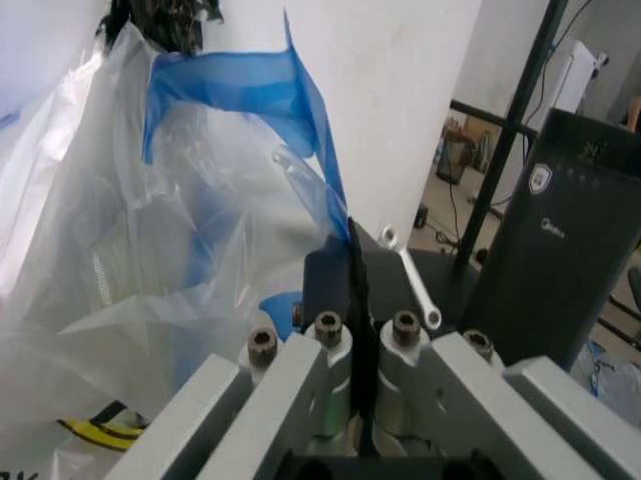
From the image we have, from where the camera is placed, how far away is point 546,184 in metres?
0.60

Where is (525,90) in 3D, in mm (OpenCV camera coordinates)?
(710, -386, 1116)

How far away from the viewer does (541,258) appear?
0.60 meters

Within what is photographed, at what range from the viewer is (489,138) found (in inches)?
116.46

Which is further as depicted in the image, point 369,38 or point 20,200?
point 369,38

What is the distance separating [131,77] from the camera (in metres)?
0.24

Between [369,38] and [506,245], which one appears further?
[506,245]

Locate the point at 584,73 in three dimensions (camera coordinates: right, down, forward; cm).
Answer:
(171.5, -80.9, 210.0)

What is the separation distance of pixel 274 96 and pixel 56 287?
19.6cm

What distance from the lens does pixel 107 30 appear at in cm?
24.3

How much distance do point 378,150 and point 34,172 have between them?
0.42 m

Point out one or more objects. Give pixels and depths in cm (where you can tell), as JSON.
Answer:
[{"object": "garbage bag", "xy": [230, 90]}, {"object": "dark appliance", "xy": [561, 251], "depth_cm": 58.4}]

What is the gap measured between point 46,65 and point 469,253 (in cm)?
139.3

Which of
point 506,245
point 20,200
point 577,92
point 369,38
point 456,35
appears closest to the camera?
point 20,200

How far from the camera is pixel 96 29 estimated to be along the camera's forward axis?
249 mm

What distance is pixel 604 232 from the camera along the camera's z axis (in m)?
0.55

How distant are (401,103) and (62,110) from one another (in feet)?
1.41

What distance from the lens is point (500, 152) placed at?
117.4 cm
